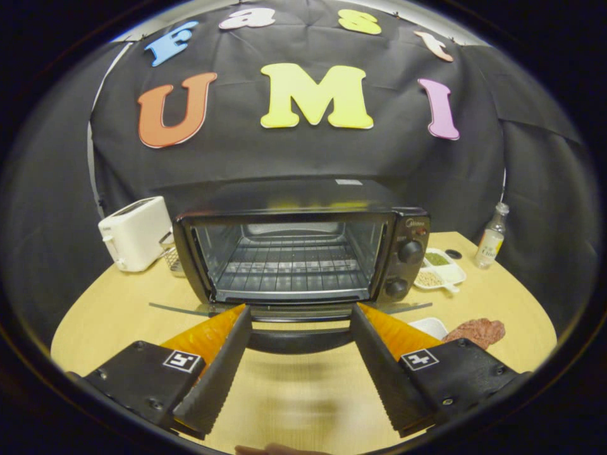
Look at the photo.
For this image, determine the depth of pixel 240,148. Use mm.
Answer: Approx. 548 millimetres
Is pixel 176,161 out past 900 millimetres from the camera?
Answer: No
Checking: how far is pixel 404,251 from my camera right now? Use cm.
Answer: Approx. 24.4 centimetres
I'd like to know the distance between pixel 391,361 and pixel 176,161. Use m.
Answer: Approx. 0.721 metres
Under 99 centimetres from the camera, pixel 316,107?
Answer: Yes
